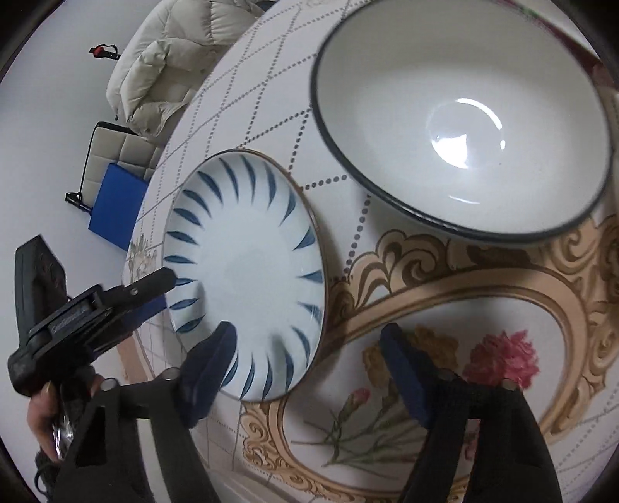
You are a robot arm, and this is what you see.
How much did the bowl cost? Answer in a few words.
Can't tell from the photo
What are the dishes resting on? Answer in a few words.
A table with a floral-patterned cloth
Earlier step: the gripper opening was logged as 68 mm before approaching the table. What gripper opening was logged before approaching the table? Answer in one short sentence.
The gripper opening was logged as 68 mm.
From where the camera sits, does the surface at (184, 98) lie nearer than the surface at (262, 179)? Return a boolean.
false
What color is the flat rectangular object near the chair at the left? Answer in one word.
Blue
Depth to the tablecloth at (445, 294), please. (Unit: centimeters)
9.9 centimeters
